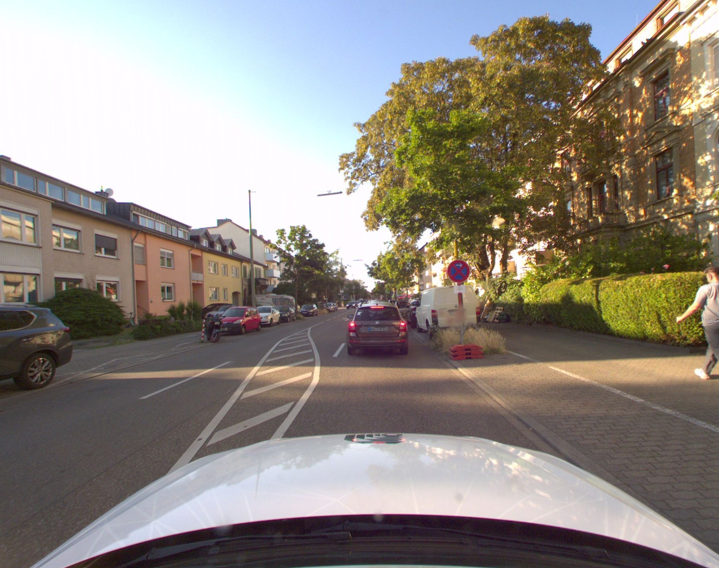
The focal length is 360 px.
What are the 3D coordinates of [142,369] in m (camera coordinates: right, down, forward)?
(-5.87, 2.30, 9.72)

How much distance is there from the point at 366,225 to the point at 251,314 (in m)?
8.40

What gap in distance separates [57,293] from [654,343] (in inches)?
1065

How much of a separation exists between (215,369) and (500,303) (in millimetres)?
14563

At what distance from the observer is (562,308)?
1224 centimetres

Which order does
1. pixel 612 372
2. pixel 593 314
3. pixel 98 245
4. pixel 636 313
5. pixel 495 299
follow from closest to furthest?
1. pixel 612 372
2. pixel 636 313
3. pixel 593 314
4. pixel 495 299
5. pixel 98 245

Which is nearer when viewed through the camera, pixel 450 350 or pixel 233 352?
pixel 450 350

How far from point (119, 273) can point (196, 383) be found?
2440 cm

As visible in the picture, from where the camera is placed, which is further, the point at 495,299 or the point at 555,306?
the point at 495,299

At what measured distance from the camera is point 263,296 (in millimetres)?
51998

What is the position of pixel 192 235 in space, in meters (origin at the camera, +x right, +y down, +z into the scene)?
(-18.63, -5.33, 40.66)

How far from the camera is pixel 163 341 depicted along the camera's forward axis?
17.2 meters

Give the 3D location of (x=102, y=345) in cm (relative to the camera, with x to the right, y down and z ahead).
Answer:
(-1139, 272, 1603)

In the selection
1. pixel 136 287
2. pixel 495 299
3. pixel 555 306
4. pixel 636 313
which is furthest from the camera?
pixel 136 287

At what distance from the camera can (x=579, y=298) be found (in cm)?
1095

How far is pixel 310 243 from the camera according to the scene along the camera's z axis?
112 ft

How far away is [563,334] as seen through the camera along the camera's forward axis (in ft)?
38.6

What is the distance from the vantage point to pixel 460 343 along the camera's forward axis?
382 inches

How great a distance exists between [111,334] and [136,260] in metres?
10.5

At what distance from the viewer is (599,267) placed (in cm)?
1433

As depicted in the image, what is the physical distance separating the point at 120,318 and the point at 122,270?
7.84 m

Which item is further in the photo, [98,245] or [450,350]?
[98,245]

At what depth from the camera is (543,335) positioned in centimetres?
1196
